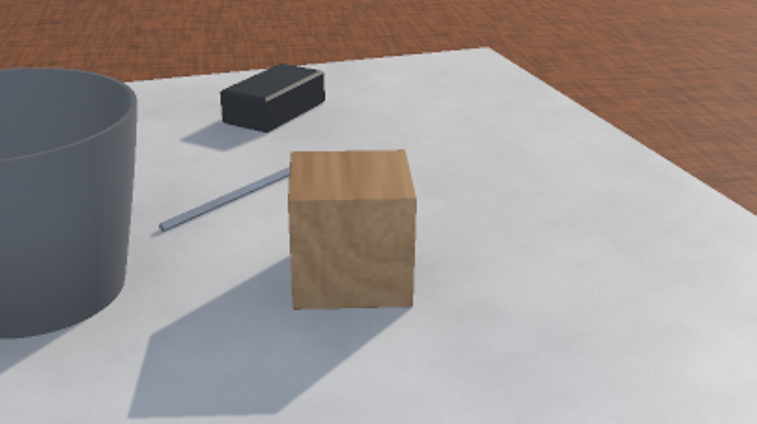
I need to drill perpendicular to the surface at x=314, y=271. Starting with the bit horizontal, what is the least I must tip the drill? About 0°
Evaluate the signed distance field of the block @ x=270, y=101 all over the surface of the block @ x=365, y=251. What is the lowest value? About 11.0 cm
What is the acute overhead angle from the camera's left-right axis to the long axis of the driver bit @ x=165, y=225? About 51°
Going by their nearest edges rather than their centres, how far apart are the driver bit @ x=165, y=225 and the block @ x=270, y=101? About 3.9 cm
